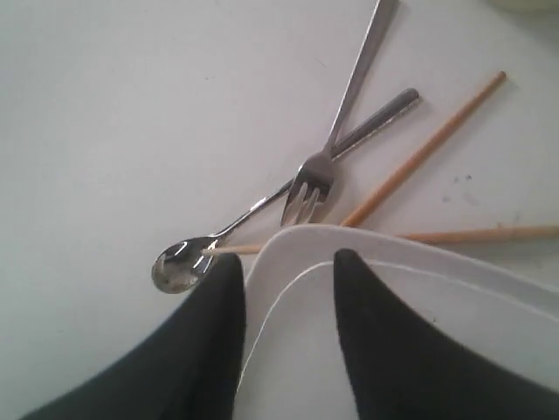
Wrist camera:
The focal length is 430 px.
**Question:** how far forward must the claw go to be level with the plate near 454,290
Give it in centimeters. Number only.
**Answer:** 12.1

**Question:** For the plate near 454,290, what's the left/right correction for the gripper, in centimeters? Number only. Positive means right.
**Answer:** +10.8

